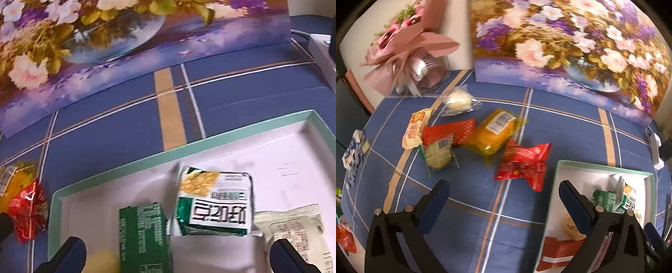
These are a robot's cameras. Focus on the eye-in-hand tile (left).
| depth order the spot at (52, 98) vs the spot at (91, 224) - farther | The spot at (52, 98). |
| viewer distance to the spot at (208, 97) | 28.0 cm. |
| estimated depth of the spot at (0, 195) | 23.2 cm. |
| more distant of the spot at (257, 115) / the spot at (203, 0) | The spot at (203, 0). |
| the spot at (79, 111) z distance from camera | 35.0 cm. |
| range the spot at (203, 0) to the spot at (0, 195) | 39.2 cm. |
